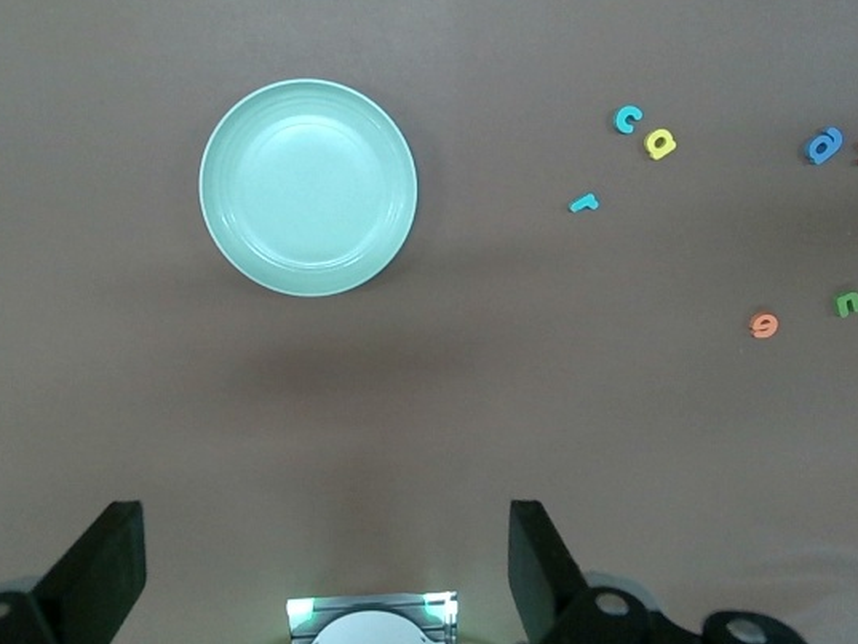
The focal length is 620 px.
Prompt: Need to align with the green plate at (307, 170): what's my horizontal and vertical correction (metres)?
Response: Left by 0.047 m and up by 0.128 m.

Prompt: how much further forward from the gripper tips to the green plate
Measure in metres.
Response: 0.429 m.

